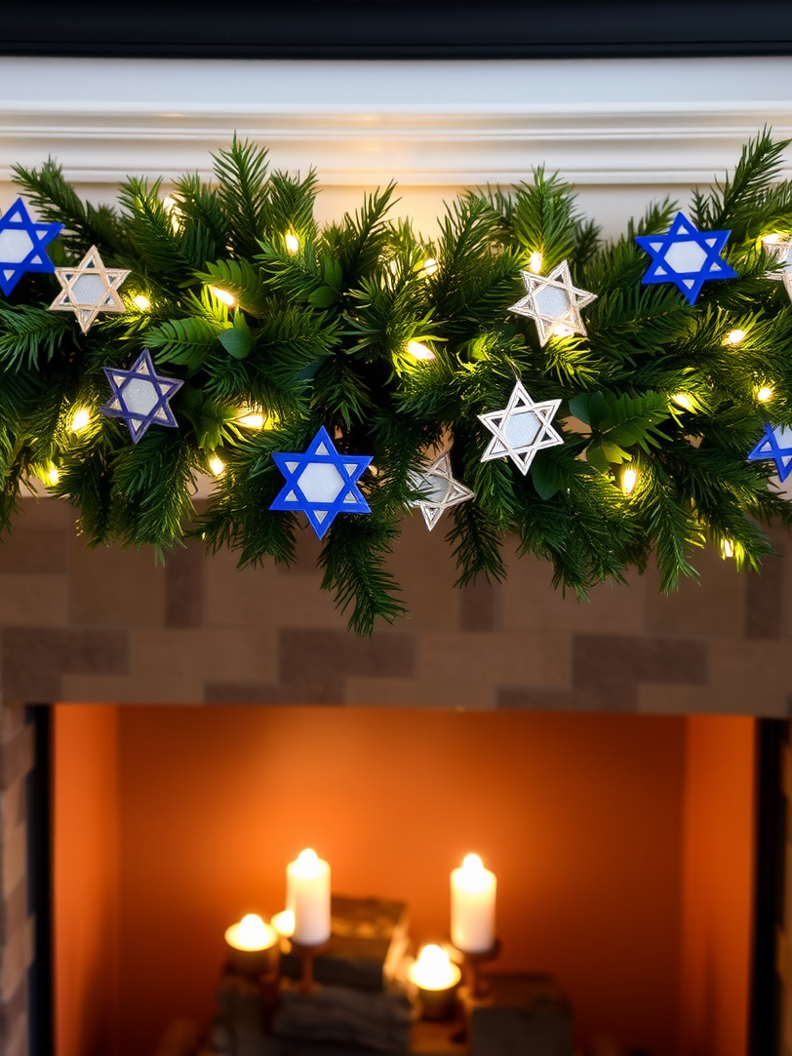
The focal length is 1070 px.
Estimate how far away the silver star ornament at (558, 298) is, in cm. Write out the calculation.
Edge pixels: (562, 261), (562, 336)
Real size: about 5.2 cm
Apparent size = 336 - 261 = 75 px
Depth = focal length * real size / apparent size = 1070 * 5.2 / 75 = 74.2 cm
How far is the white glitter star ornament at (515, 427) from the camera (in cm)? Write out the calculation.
Edge pixels: (520, 380), (520, 471)
Real size: about 6.1 cm
Apparent size = 471 - 380 = 91 px
Depth = focal length * real size / apparent size = 1070 * 6.1 / 91 = 71.7 cm
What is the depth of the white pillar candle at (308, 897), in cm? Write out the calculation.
Edge pixels: (308, 848), (308, 945)
Real size: about 12.8 cm
Apparent size = 945 - 848 = 97 px
Depth = focal length * real size / apparent size = 1070 * 12.8 / 97 = 141.2 cm
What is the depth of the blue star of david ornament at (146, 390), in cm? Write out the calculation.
Edge pixels: (142, 349), (142, 437)
Real size: about 6.0 cm
Apparent size = 437 - 349 = 88 px
Depth = focal length * real size / apparent size = 1070 * 6.0 / 88 = 73.0 cm
